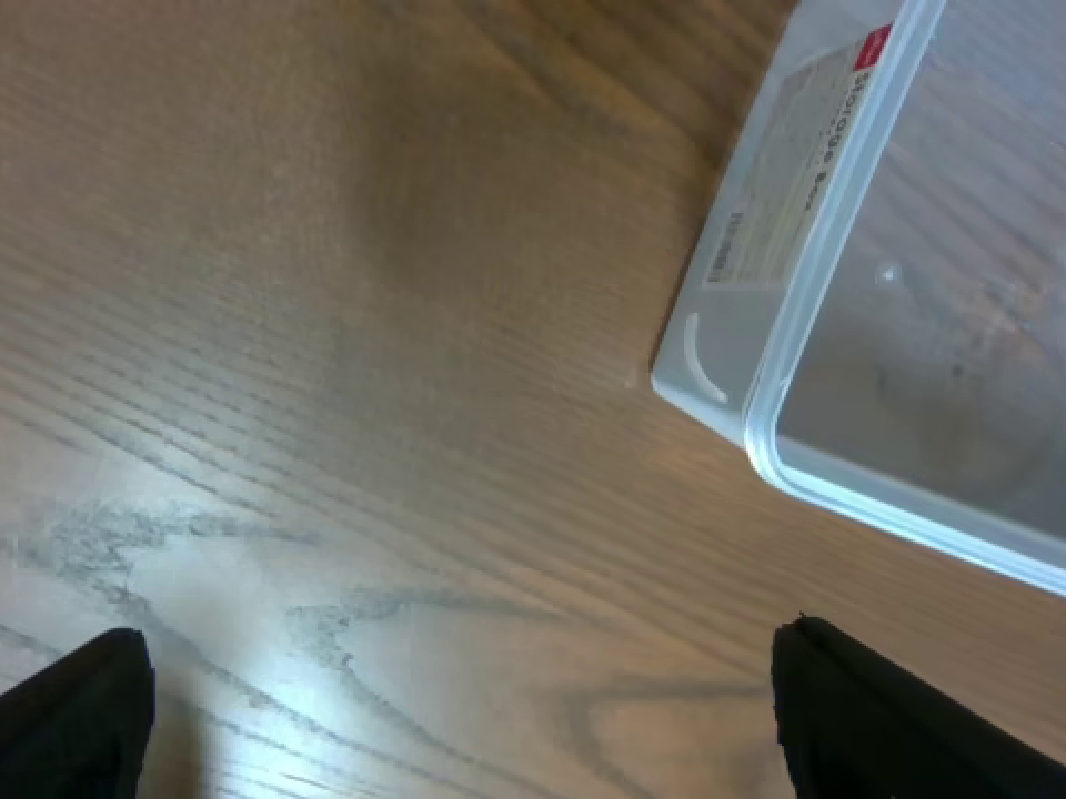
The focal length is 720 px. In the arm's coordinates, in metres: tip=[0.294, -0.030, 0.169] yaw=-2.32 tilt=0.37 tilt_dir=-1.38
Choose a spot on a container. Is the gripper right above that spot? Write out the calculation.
Container: at (929, 345)
Where the gripper would land: (378, 415)
Offset right in the image ≈ 0.237 m
Offset up in the image ≈ 0.025 m
Image right, in the arm's axes = (cos(yaw), sin(yaw)) = (cos(-2.32), sin(-2.32)) = (-0.681, -0.732)
Image up, in the arm's axes = (-sin(yaw), cos(yaw)) = (0.732, -0.681)
Move = offset right × image right + offset up × image up = 0.237 × (-0.681, -0.732) + 0.025 × (0.732, -0.681) = (-0.143, -0.191) m
Goal = tip + move = (0.294, -0.030) + (-0.143, -0.191) = (0.151, -0.221) m
Length of the move = √((-0.143)² + (-0.191)²) = 0.239 m
Lined up (within 0.02 m)? 0.239 ≥ 0.02, so no
